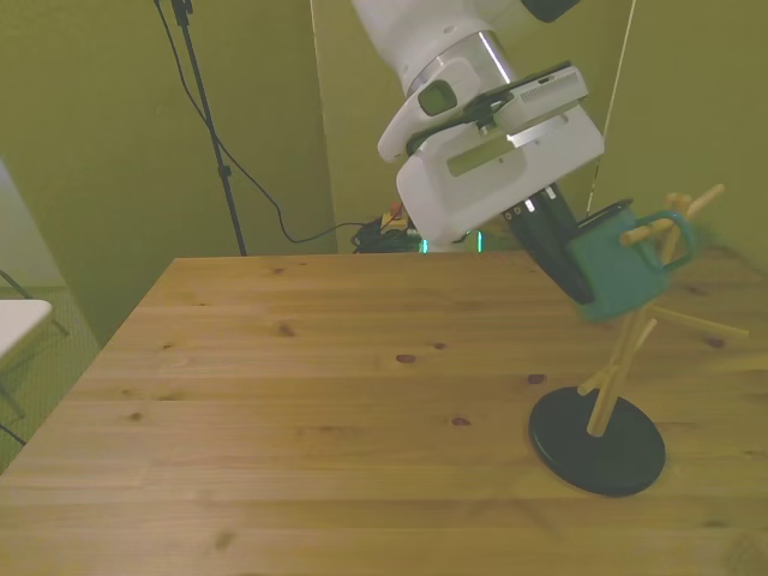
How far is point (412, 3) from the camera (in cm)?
35.7
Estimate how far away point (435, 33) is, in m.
0.358
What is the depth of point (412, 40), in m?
0.367
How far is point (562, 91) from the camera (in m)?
0.413
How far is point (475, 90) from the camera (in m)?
0.349
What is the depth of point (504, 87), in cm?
36.5
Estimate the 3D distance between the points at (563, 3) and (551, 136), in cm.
11.9
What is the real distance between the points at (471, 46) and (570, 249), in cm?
17.5
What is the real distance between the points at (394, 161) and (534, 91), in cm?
13.7
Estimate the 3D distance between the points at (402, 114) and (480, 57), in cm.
7.9
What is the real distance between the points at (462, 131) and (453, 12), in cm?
9.2
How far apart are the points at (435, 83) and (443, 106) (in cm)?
1.9
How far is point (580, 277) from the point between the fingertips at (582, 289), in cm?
1.7
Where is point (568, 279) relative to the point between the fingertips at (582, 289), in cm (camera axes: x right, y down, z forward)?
-1.5, -0.9, -0.8
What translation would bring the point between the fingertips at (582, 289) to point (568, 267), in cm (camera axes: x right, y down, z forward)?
-1.7, -1.8, -1.4
